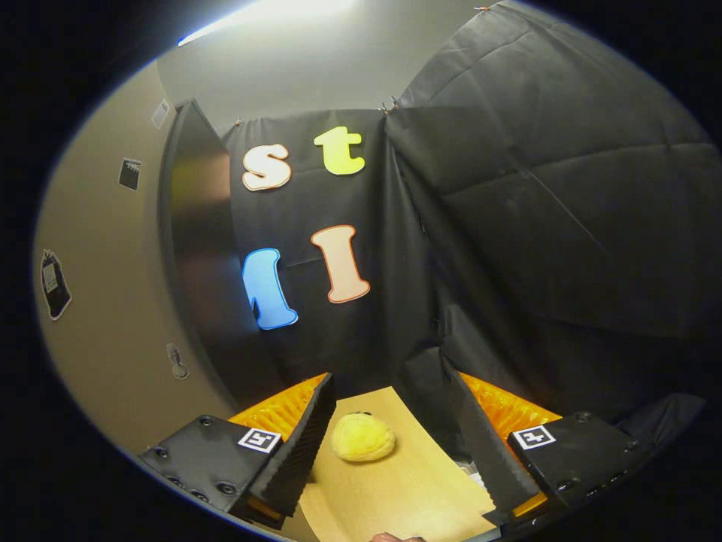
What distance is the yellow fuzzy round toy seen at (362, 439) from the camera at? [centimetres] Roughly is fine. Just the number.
42

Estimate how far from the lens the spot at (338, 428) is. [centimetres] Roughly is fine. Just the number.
47

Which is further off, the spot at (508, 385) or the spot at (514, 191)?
spot at (508, 385)

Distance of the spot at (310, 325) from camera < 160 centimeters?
Yes.

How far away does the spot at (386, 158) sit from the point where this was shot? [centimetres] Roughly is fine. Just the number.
91

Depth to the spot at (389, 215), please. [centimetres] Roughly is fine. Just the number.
91

